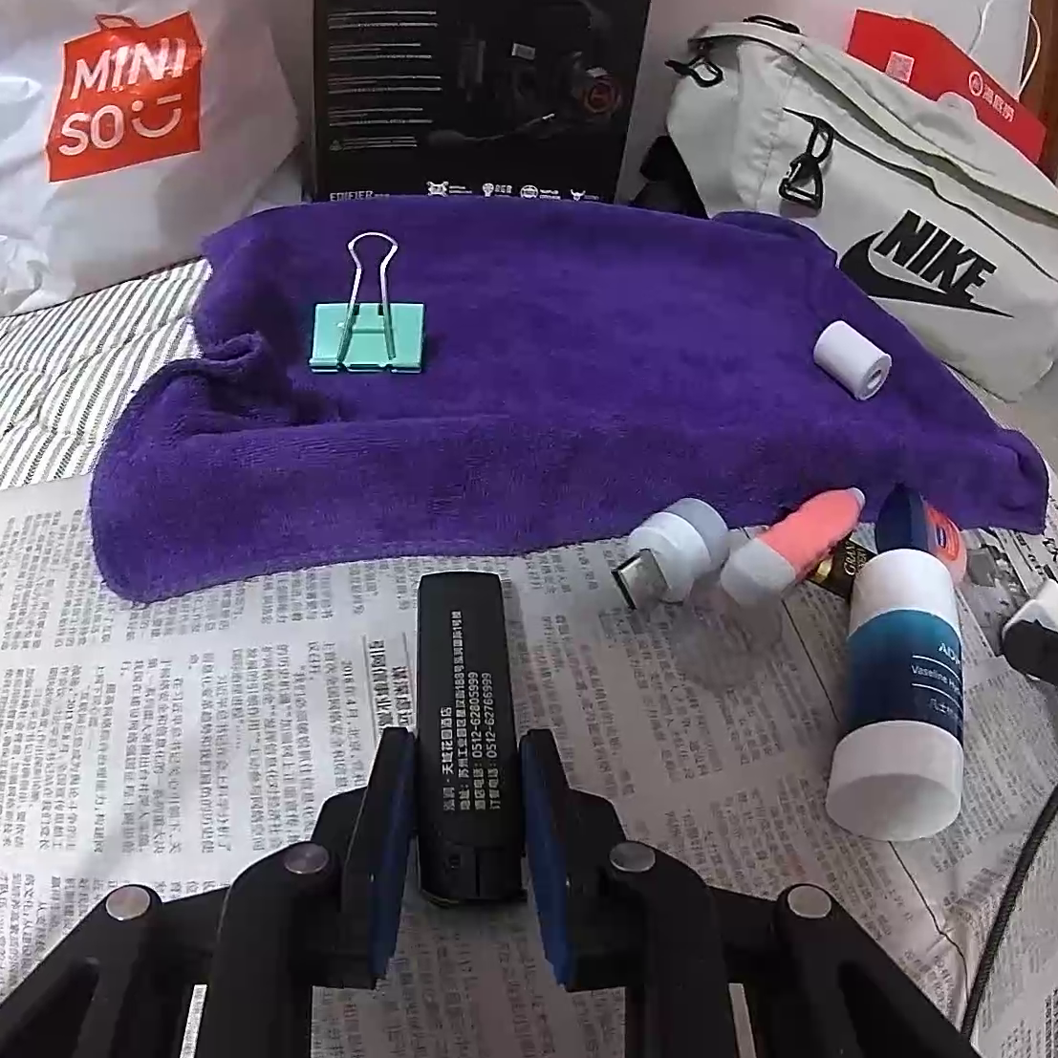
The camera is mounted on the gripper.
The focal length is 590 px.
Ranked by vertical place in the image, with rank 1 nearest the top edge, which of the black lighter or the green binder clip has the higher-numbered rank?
the black lighter

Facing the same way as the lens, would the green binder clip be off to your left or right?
left

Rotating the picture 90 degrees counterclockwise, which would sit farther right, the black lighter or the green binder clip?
the black lighter

